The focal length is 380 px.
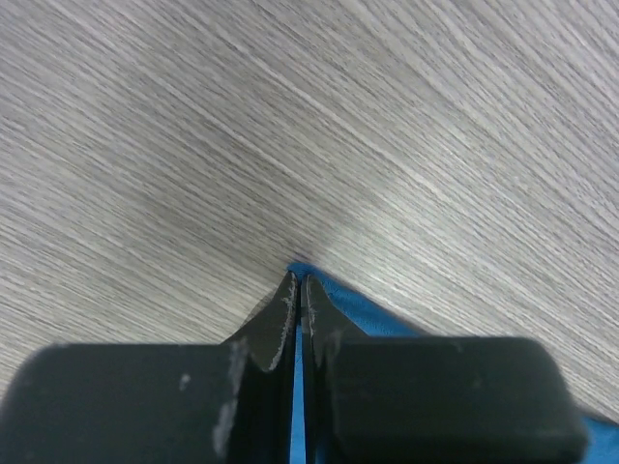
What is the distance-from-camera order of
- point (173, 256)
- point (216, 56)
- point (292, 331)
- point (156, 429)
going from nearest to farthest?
point (156, 429) < point (292, 331) < point (216, 56) < point (173, 256)

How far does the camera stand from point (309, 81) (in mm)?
126

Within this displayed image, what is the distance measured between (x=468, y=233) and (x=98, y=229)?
0.468 ft

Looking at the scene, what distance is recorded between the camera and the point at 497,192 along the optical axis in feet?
0.481

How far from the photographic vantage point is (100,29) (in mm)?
116

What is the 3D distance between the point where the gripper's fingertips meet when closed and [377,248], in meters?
0.033

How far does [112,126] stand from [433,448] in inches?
5.28

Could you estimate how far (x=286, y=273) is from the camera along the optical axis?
144 mm

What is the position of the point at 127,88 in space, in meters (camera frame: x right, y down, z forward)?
(-0.059, -0.047, 0.122)

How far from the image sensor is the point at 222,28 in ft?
0.388

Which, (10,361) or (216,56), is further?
(10,361)

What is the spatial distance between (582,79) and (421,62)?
60 millimetres

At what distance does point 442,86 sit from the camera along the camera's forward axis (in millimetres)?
130

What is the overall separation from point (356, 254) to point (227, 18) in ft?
0.308

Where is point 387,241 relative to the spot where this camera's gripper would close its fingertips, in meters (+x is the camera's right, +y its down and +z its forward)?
(0.034, -0.015, 0.001)

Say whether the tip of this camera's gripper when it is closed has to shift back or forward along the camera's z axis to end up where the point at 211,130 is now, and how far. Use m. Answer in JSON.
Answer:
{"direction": "back", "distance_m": 0.020}

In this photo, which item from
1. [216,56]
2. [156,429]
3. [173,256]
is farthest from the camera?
[173,256]

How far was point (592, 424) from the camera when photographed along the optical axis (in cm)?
20.1

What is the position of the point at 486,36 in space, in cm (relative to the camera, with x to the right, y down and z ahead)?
(5.9, -6.6, 12.5)

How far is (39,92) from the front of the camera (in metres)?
0.120

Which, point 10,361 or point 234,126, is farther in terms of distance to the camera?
point 10,361

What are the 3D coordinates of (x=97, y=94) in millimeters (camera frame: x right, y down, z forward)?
(-69, -45, 122)

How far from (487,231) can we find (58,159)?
0.162 meters

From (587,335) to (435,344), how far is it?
19.2 centimetres

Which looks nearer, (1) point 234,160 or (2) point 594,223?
(1) point 234,160

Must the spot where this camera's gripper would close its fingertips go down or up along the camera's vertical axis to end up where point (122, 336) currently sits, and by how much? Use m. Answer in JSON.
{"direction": "down", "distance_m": 0.025}

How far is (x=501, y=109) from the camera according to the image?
135 millimetres
